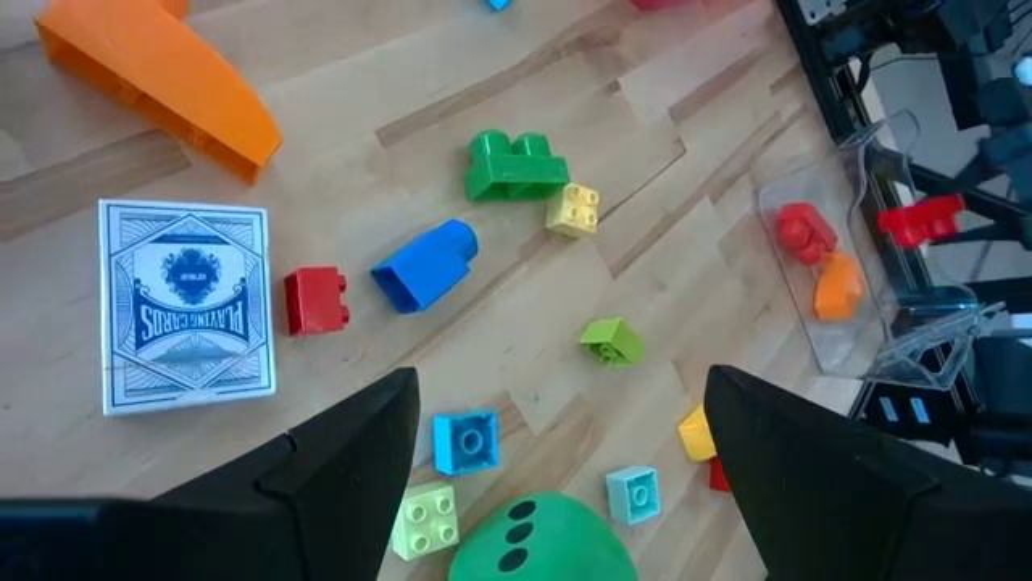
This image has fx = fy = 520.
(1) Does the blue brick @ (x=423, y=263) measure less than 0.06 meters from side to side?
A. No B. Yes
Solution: B
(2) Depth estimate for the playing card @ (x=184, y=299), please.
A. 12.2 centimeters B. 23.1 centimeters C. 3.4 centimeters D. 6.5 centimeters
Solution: B
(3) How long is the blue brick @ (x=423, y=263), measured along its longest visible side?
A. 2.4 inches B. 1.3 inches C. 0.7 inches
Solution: A
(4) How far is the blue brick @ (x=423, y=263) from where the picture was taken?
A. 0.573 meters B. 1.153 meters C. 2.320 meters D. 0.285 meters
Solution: D
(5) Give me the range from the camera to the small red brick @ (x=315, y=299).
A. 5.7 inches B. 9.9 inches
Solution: B
